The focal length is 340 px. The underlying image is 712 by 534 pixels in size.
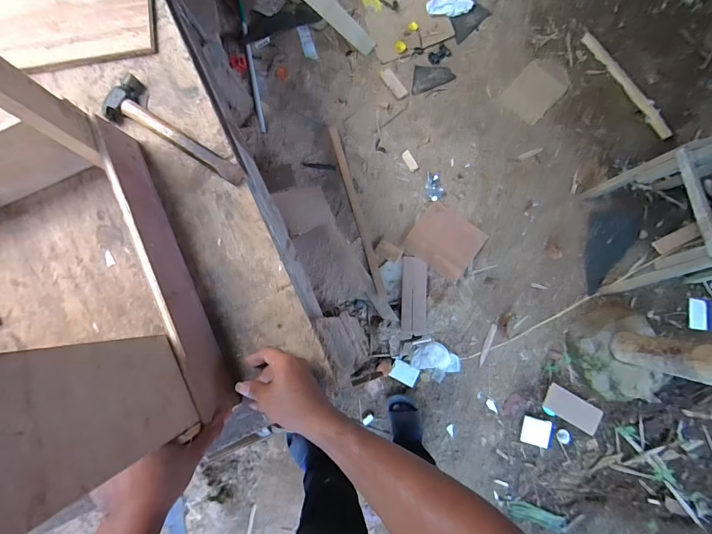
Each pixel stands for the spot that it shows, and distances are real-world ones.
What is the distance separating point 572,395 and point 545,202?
679mm

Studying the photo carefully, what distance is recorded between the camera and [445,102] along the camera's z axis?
133.7 centimetres

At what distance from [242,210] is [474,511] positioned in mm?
483

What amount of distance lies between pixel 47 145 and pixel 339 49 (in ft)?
4.055

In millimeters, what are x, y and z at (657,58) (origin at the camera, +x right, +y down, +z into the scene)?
(1158, -803, 1305)

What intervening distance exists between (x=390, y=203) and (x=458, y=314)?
0.490 m

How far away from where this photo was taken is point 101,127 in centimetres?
47.0

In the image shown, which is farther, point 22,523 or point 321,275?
point 321,275

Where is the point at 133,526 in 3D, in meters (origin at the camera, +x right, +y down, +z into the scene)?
(-0.216, 0.253, 0.329)

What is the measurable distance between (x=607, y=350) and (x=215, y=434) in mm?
1176

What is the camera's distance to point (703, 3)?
1373 millimetres

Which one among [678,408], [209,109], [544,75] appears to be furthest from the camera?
[544,75]

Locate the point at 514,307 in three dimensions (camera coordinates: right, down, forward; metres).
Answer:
(0.576, 0.149, 1.234)

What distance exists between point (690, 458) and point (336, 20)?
6.459 ft

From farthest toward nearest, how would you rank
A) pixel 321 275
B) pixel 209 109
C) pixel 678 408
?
1. pixel 678 408
2. pixel 321 275
3. pixel 209 109

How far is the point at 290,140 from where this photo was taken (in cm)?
135.4

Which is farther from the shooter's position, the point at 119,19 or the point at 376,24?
the point at 376,24

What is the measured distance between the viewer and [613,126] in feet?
4.212

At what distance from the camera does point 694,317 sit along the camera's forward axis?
117.8 cm

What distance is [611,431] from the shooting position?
45.92 inches

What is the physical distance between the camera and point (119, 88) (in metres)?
0.542

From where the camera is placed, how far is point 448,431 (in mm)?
1230

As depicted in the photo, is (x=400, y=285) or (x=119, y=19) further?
(x=400, y=285)
